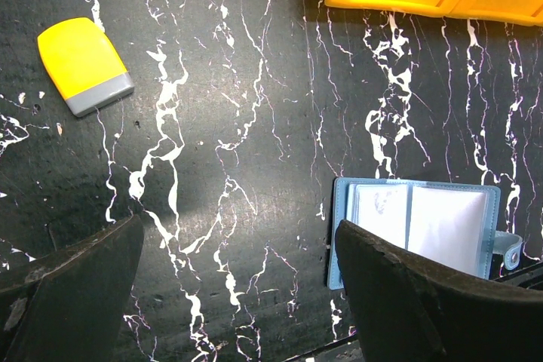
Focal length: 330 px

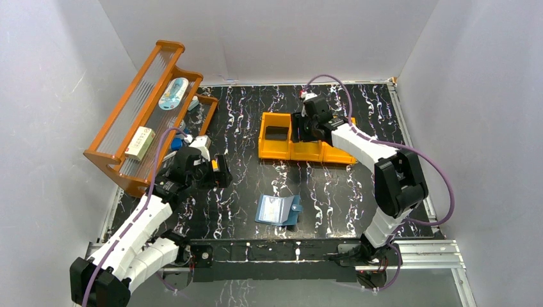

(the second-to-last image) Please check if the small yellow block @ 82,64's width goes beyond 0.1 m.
no
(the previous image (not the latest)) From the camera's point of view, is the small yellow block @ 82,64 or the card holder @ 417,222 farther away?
In terms of distance to the camera, between the card holder @ 417,222 and the small yellow block @ 82,64 the larger belongs to the card holder.
